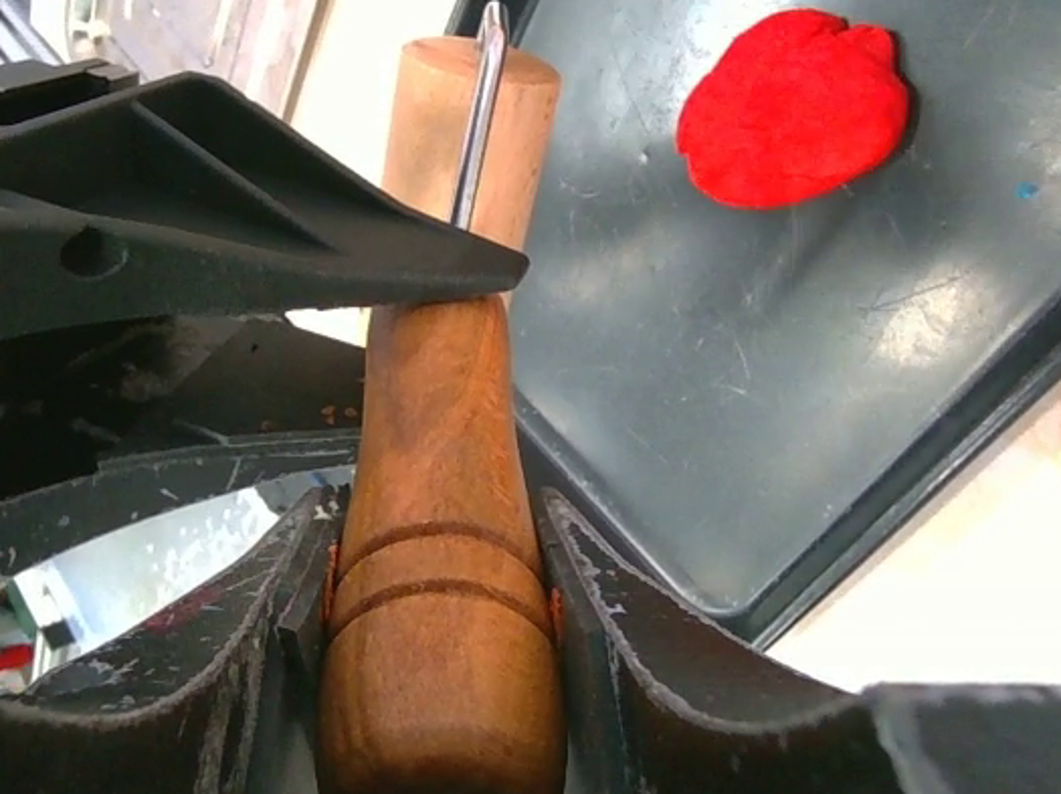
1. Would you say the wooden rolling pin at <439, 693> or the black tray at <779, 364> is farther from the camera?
The black tray.
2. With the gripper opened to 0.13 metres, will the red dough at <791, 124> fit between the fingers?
Yes.
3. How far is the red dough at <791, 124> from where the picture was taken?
26.9 centimetres.
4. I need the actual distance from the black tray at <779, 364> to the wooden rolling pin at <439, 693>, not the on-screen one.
23.3 centimetres.
